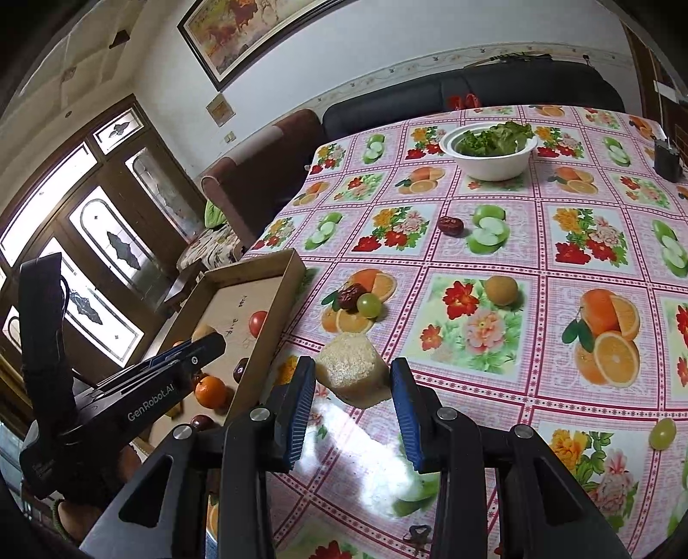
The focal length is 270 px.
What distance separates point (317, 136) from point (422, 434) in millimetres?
1978

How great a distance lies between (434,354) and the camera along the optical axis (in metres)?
0.203

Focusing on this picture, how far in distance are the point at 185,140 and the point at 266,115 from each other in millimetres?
1391

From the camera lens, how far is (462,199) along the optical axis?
31.1 cm

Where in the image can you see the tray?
[284, 275]

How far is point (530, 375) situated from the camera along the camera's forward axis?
152 millimetres

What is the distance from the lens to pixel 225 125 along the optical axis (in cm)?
199.4

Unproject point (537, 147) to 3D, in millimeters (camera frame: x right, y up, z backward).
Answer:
(314, 250, -310)

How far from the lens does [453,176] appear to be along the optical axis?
363 mm

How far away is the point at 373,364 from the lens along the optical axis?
0.113m

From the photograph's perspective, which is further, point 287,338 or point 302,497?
point 287,338

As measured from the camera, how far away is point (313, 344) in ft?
0.868

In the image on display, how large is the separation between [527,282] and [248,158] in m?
1.495

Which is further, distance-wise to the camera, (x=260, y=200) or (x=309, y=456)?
(x=260, y=200)

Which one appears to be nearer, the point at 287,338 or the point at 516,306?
the point at 516,306

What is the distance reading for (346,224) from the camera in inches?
15.52

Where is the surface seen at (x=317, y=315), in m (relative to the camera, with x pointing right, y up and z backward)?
(-0.037, -0.022, -0.291)

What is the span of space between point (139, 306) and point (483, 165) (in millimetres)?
3323

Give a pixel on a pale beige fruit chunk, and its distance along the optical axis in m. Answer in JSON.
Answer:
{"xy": [354, 376], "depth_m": 0.111}
